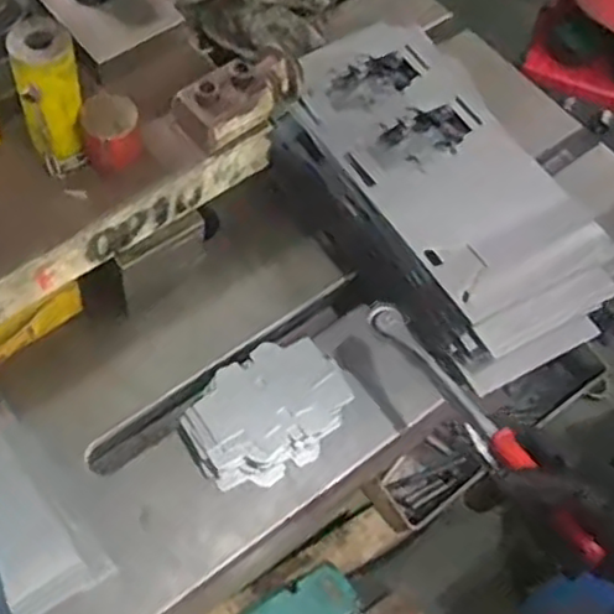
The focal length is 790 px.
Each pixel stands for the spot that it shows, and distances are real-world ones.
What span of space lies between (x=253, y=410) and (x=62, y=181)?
220mm

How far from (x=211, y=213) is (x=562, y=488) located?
1.194 ft

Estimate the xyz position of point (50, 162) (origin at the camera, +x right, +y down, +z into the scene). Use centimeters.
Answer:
(-18.2, -10.2, 54.1)

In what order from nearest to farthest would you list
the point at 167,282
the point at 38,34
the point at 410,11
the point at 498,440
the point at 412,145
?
the point at 38,34 < the point at 498,440 < the point at 167,282 < the point at 412,145 < the point at 410,11

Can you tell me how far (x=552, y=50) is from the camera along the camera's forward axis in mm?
1186

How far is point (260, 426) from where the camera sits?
60.1 centimetres

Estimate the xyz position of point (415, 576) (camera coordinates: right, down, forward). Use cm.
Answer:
(19.6, 50.2, 153.4)

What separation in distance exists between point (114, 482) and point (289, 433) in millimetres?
136

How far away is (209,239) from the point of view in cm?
69.4

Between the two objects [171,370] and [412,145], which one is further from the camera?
[412,145]

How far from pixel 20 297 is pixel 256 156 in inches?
8.10

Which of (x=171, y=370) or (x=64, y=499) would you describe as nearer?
(x=64, y=499)

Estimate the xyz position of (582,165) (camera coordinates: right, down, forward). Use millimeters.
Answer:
(252, -132, 771)

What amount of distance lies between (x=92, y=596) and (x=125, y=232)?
257 millimetres

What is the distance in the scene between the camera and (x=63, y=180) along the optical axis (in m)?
0.537

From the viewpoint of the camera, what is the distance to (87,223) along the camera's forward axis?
0.526 m

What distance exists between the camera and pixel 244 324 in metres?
0.659

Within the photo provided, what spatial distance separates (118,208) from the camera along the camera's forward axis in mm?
537

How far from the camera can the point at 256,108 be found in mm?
563

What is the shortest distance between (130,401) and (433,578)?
1089 mm

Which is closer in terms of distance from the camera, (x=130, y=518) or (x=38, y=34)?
(x=38, y=34)

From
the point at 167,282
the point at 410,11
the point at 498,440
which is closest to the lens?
the point at 498,440

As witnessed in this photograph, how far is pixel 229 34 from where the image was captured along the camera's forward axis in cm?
78.8
